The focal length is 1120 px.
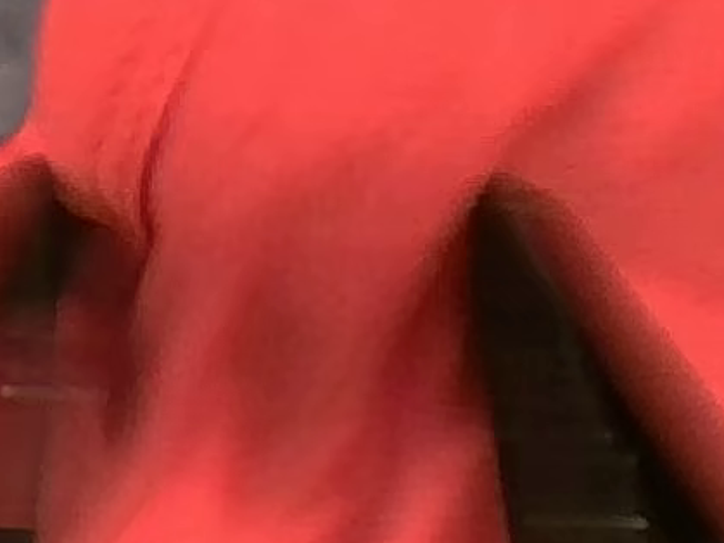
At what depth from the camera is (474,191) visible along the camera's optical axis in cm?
13.4

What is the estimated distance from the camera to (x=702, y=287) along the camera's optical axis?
0.15m

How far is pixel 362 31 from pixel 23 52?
4.0 cm

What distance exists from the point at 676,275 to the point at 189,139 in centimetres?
6.6

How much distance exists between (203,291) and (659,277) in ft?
0.20

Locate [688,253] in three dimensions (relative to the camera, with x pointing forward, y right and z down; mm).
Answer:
(149, 40, -3)

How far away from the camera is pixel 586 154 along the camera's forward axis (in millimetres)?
141

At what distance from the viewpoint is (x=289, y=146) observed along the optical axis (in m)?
0.12

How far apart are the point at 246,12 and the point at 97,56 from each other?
1.7 centimetres

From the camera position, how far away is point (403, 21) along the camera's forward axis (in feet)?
0.41

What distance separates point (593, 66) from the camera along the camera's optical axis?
0.451 feet

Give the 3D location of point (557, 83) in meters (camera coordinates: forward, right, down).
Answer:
(0.136, 0.022, -0.022)

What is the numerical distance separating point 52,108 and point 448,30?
4.5cm

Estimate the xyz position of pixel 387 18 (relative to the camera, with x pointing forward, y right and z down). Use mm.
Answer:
(123, 2, -28)

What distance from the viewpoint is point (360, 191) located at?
0.13 metres

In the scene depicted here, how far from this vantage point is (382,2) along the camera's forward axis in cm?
12.2

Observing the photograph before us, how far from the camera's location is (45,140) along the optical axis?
0.400 ft
